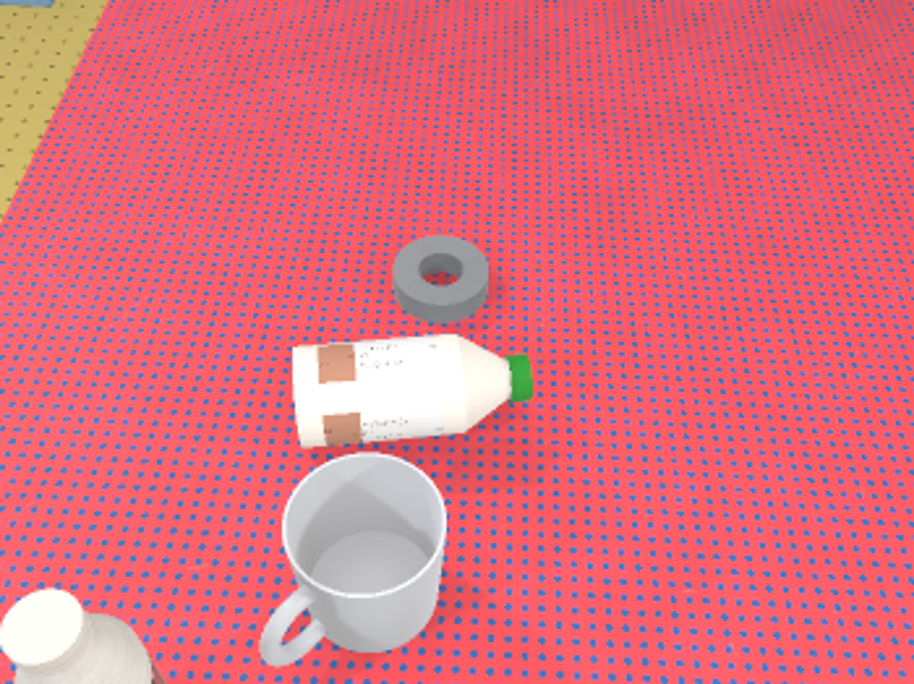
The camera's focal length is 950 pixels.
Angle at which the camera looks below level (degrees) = 50 degrees
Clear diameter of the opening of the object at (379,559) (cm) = 8 cm
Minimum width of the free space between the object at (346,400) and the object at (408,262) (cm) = 5 cm
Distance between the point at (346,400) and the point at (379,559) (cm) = 9 cm
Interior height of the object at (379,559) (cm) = 7 cm
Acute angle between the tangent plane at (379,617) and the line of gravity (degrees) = 3 degrees
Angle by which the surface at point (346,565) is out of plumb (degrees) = 90 degrees
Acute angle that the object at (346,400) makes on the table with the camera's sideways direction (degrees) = 7 degrees
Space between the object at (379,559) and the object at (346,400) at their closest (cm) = 5 cm
